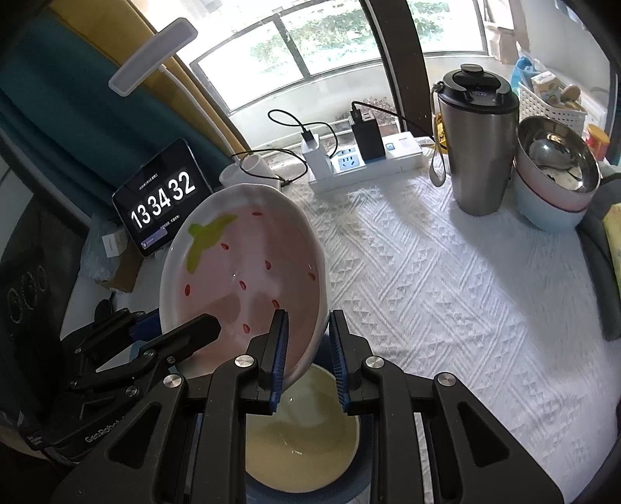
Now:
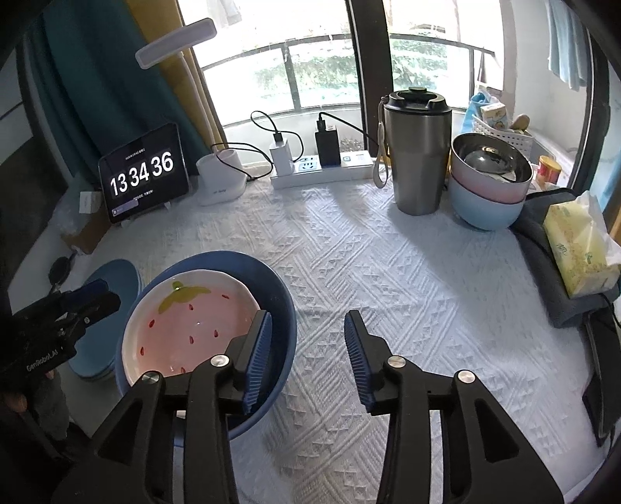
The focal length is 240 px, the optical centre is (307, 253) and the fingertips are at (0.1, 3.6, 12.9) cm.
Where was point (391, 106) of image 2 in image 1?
[450, 99]
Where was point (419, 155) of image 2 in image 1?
[487, 159]
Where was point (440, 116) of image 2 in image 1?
[510, 113]
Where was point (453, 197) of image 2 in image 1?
[517, 194]
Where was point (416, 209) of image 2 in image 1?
[479, 210]
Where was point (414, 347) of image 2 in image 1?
[486, 379]
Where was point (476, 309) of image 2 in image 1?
[543, 331]
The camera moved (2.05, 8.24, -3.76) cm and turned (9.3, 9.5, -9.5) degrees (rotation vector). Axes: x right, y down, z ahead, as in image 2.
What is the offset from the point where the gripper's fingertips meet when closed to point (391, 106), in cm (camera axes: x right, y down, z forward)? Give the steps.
In image 1: (450, 99)
Lens distortion: large, but it has little effect on this depth
Corrected for the turn = (450, 99) rotated by (-9.3, -9.5, 9.5) degrees = (409, 177)
Disparity in y = 177 - 106 = 71 px
Pixels from centre = 177 - 253 = -76 px
Depth = (focal length * move down - pixels from centre * move ahead) / disparity = (240 * 8.24 - (-76) * (-3.76)) / 71 = (1977.6 - 285.76) / 71 = 1691.84 / 71 = 23.8 cm
Right of the camera ~ 10.3 cm
Down from the camera ~ -17.8 cm
From the fingertips = (right, down, depth) - fingertips = (10.3, -17.8, 23.8) - (0.1, 3.6, 12.9) = (10.2, -21.4, 10.9) cm
Between the fingers? no
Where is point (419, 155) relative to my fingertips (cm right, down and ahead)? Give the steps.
In image 1: (487, 159)
Lens distortion: large, but it has little effect on this depth
Corrected for the turn = (487, 159) rotated by (-9.3, -9.5, 9.5) degrees = (434, 232)
Disparity in y = 232 - 155 = 77 px
Pixels from centre = 232 - 253 = -21 px
Depth = (focal length * move down - pixels from centre * move ahead) / disparity = (240 * 8.24 - (-21) * (-3.76)) / 77 = (1977.6 - 78.96) / 77 = 1898.64 / 77 = 24.7 cm
Right of the camera ~ 13.5 cm
Down from the camera ~ -11.7 cm
From the fingertips = (right, down, depth) - fingertips = (13.5, -11.7, 24.7) - (0.1, 3.6, 12.9) = (13.4, -15.3, 11.8) cm
Between the fingers? no
